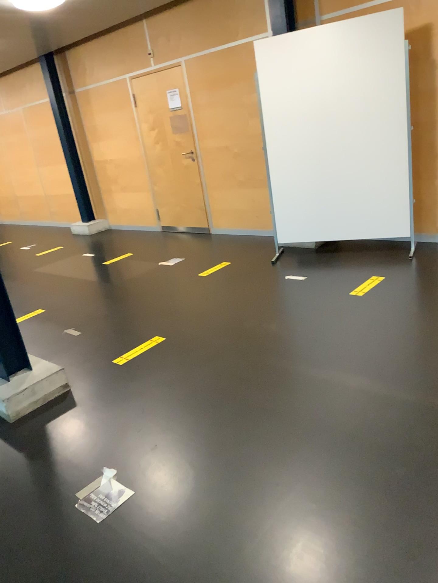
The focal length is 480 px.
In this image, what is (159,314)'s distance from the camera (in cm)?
385

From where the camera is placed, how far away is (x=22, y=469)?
227cm

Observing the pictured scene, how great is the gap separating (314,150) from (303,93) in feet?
1.60

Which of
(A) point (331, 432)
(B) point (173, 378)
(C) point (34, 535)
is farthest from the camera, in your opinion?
(B) point (173, 378)

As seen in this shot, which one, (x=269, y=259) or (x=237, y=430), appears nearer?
(x=237, y=430)

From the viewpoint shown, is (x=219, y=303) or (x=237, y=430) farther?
(x=219, y=303)

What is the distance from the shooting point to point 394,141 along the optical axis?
402cm

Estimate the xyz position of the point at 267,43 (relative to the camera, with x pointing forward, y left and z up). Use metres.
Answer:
(4.10, -0.41, 2.05)

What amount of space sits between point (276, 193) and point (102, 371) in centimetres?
242

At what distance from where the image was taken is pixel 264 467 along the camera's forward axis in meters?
2.01

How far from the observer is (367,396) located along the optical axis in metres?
2.36

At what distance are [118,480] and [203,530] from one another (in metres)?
0.49

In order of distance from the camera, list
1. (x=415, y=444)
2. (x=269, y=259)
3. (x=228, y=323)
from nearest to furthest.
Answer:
(x=415, y=444), (x=228, y=323), (x=269, y=259)

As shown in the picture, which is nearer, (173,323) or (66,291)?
(173,323)

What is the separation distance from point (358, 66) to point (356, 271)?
166cm

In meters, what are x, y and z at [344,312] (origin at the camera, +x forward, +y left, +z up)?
(3.33, -0.87, -0.19)

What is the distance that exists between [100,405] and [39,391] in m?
0.38

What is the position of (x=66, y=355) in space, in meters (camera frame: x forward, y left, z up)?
(3.39, 1.06, -0.49)

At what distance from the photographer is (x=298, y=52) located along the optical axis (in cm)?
403

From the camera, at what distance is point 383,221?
4301 mm

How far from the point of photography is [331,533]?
1.65 metres

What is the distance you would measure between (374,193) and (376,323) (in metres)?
1.59

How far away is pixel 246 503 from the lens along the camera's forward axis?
1.84 metres
